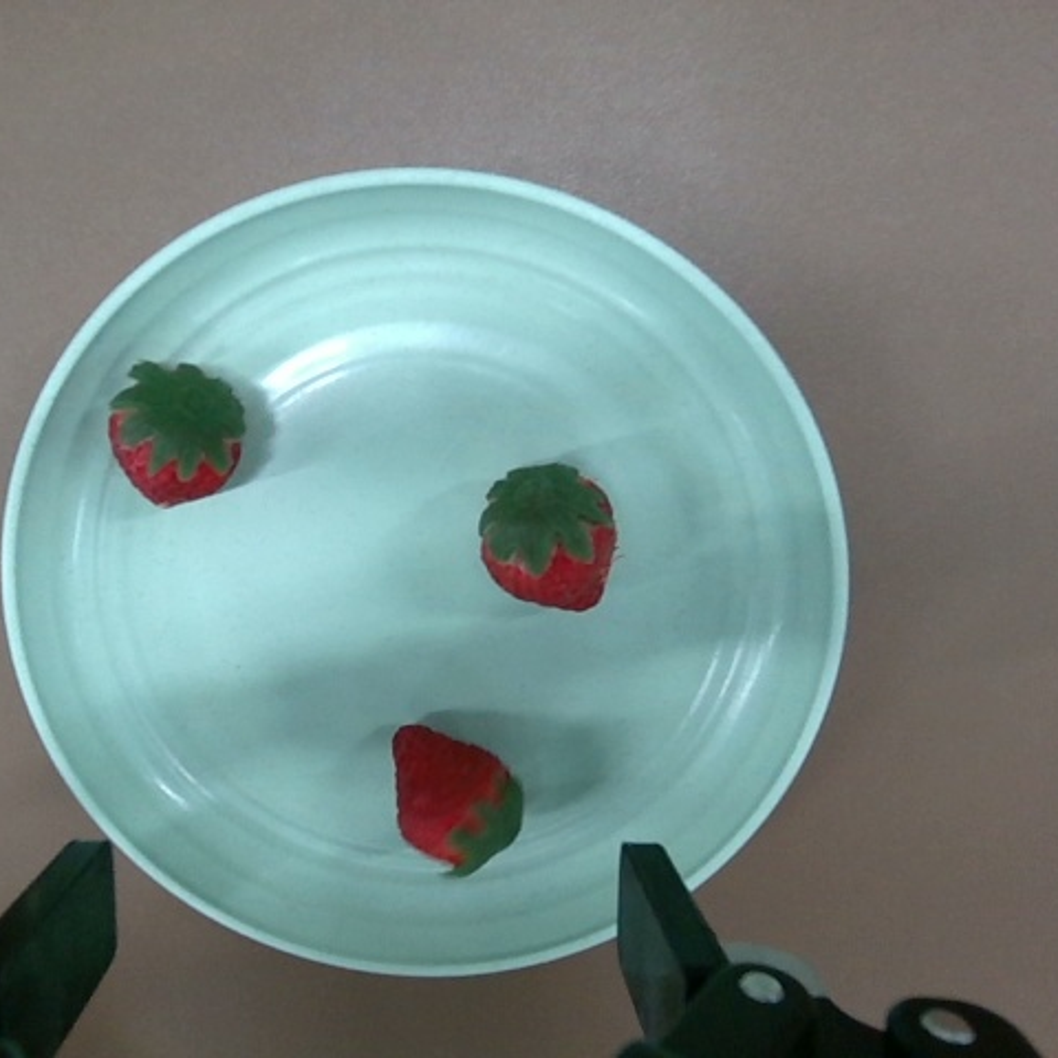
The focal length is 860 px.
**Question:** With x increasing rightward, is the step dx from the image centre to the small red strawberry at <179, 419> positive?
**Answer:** no

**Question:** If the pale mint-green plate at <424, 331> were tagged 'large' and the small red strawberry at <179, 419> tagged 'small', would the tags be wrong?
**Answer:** no

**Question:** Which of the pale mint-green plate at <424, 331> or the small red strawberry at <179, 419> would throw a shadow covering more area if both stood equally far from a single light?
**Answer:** the pale mint-green plate

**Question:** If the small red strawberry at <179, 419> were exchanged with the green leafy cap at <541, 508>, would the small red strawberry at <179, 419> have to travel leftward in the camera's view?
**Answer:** no

